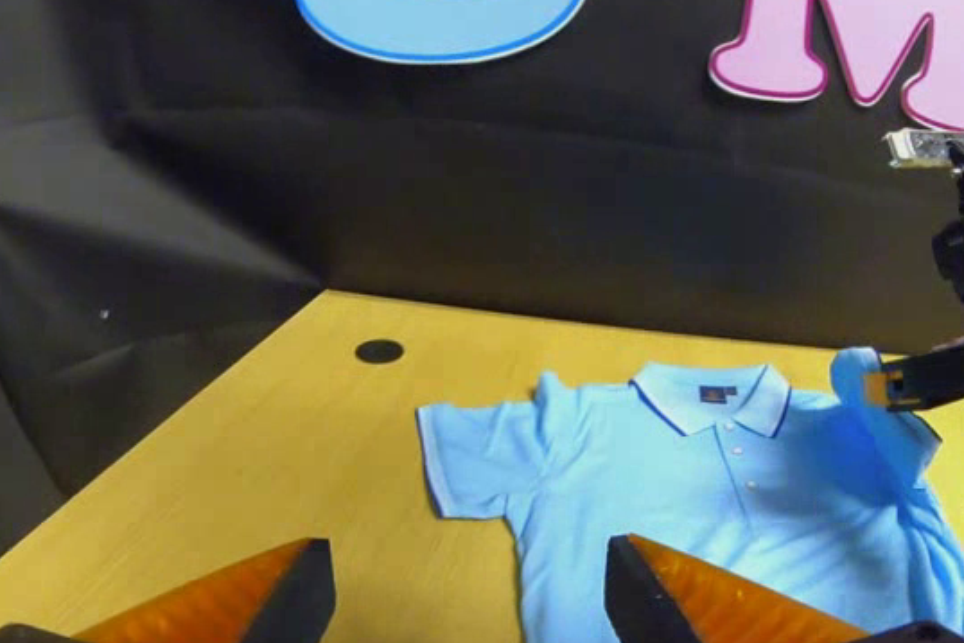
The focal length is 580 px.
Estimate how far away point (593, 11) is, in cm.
45.0
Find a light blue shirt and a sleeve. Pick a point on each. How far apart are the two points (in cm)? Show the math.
Light blue shirt: at (708, 460), depth ≈ 45.8 cm
Sleeve: at (483, 451), depth ≈ 47.3 cm
Difference across the image ≈ 19.5 cm
Depth difference = 47.3 − 45.8 = 1.5 cm
Straight-line distance = √(difference across the image² + depth difference²) = √(19.5² + 1.5²) = 19.6 cm
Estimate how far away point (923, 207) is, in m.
0.479
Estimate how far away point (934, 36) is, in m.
0.377
